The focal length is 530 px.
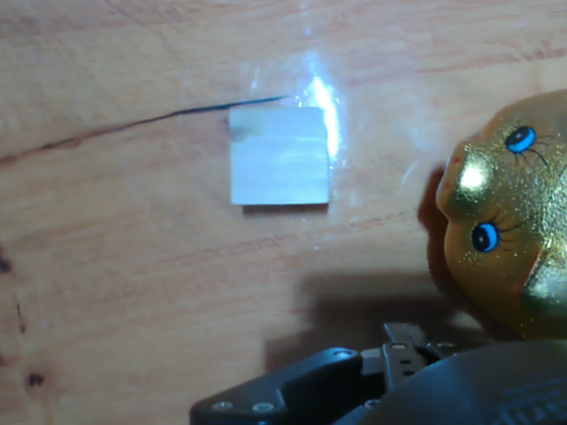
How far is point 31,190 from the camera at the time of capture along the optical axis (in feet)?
1.077

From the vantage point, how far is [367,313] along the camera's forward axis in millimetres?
318

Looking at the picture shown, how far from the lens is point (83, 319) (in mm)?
329

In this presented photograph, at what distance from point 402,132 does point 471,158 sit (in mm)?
79

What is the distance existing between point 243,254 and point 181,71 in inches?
4.51

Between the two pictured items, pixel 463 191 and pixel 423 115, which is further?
pixel 423 115

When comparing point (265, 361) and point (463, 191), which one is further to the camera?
point (265, 361)

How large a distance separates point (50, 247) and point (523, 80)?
0.977ft

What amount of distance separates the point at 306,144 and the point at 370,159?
6.2 cm

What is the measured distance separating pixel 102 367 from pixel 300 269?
13.4cm

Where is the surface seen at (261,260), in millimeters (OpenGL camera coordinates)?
(-13, -29, -321)

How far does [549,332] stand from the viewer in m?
0.218

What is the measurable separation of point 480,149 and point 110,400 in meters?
0.257

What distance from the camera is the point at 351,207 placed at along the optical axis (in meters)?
0.317

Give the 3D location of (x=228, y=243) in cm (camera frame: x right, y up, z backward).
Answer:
(-3.3, -1.9, -32.2)

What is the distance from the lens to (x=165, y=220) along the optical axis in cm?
32.4

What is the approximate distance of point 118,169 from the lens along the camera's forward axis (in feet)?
1.065

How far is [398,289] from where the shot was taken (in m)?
0.316

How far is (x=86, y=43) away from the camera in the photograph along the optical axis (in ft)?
1.059

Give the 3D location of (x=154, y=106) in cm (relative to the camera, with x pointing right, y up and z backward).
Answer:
(-7.6, 6.3, -32.2)

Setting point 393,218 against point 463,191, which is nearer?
point 463,191
